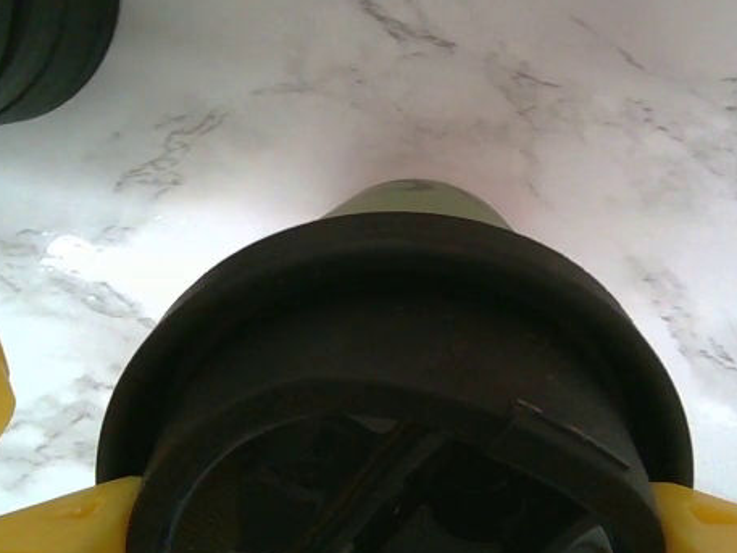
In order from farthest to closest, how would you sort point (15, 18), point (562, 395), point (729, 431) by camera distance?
point (729, 431) > point (15, 18) > point (562, 395)

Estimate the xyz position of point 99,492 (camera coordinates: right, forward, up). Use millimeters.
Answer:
(-36, 86, -29)

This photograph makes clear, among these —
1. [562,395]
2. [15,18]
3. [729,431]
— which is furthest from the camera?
[729,431]

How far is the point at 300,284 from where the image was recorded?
79 millimetres

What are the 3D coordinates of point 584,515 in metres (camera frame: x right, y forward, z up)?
(0.025, 0.072, -0.027)

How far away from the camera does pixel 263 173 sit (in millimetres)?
197

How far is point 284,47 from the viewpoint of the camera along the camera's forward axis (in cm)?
18.4

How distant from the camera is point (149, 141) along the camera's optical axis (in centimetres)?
19.7

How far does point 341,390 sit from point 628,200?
0.15 metres

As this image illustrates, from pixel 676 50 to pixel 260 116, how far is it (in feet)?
0.40

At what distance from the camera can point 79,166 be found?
7.94 inches

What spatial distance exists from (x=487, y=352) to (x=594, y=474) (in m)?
0.02

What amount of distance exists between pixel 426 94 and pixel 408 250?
121 mm

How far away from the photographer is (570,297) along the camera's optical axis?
0.257ft

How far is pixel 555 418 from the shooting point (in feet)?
0.22

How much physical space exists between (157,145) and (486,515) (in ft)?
0.53

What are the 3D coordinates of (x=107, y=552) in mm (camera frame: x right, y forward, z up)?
(-31, 77, -33)

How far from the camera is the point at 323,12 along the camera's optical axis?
180mm

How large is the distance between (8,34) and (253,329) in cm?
10.6

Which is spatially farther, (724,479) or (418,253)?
(724,479)

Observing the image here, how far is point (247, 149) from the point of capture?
0.641 ft

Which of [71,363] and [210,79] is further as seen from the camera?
[71,363]

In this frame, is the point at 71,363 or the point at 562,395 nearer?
the point at 562,395
